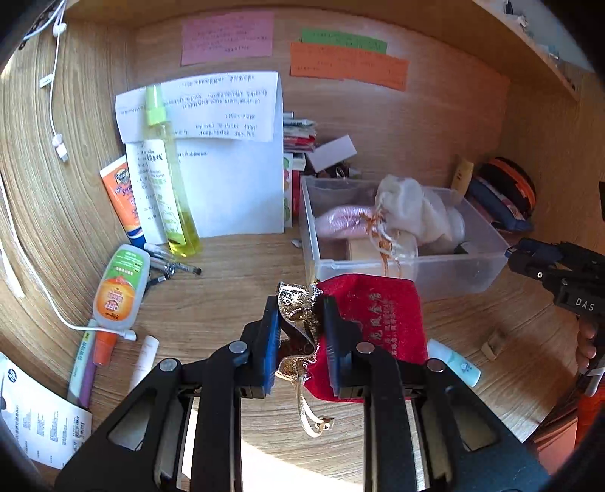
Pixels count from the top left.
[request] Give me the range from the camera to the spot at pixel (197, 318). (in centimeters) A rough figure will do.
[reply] 21
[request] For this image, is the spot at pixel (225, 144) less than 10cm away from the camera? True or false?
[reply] false
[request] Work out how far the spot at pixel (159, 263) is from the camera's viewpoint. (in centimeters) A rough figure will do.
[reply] 25
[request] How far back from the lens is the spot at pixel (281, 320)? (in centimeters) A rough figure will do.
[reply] 11
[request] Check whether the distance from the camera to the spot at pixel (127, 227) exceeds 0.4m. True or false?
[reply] false
